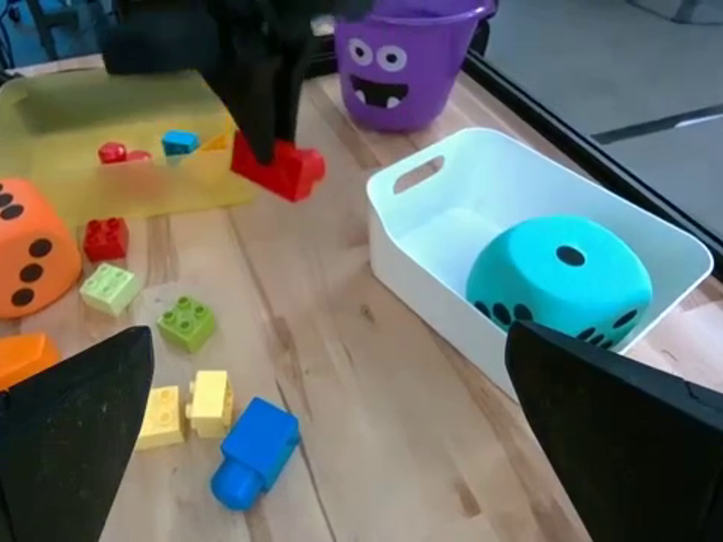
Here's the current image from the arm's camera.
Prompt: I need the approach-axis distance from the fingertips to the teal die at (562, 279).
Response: About 170 millimeters

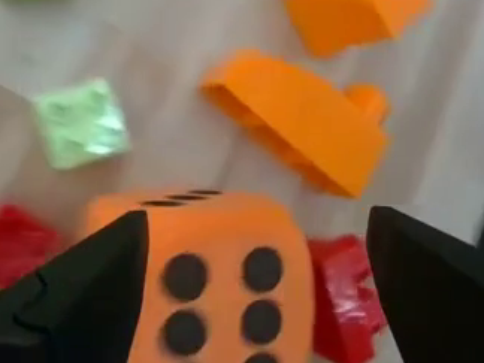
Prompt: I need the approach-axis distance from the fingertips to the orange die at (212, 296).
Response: About 41 millimeters

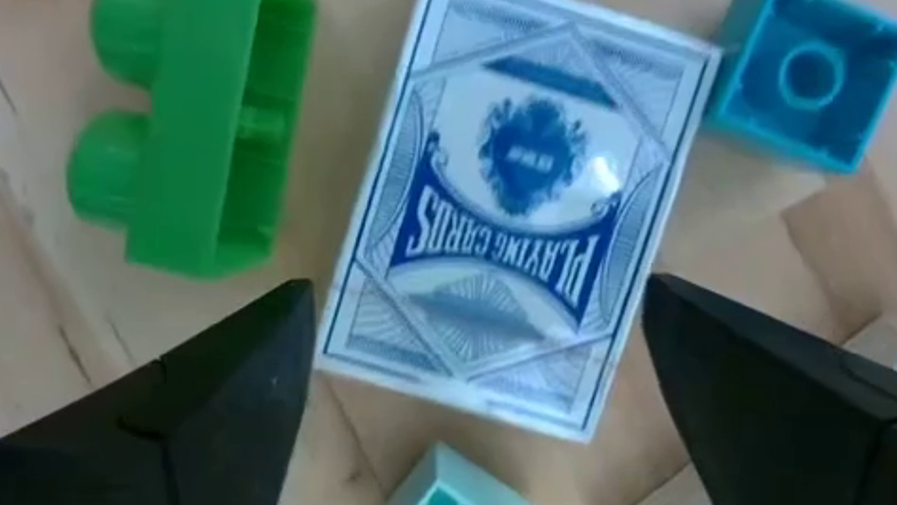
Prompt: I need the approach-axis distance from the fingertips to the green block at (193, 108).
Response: About 20 millimeters

